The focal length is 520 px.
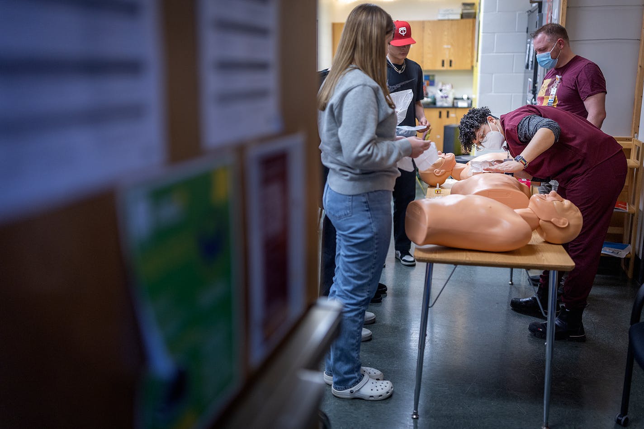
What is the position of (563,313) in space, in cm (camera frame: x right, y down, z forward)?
(120, 49, 258)

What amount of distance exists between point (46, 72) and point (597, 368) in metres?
2.57

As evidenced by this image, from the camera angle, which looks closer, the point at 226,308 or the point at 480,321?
the point at 226,308

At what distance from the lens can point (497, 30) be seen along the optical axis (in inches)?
230

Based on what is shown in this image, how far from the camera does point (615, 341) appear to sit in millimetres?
2578

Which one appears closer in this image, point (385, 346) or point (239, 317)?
point (239, 317)

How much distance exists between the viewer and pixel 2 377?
0.35 m

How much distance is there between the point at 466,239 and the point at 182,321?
1.49 metres

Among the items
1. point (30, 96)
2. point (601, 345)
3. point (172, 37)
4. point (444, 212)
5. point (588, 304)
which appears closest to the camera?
point (30, 96)

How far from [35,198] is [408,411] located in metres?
1.93

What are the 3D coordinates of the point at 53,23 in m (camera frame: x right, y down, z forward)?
(-0.18, -0.13, 0.34)

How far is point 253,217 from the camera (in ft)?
1.98

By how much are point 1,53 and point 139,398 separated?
0.93ft

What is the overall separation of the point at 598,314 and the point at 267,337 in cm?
278

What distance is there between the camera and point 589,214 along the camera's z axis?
2.42m

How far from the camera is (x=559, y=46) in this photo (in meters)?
3.10

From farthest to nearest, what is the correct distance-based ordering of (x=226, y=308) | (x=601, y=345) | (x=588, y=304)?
(x=588, y=304), (x=601, y=345), (x=226, y=308)

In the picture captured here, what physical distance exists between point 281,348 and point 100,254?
1.19 feet

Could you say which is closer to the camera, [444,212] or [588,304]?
[444,212]

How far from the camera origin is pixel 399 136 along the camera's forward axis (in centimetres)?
201

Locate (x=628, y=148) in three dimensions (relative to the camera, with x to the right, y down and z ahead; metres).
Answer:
(2.17, -0.47, 3.70)

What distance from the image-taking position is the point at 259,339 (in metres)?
0.65

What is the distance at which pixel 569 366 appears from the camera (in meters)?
2.36
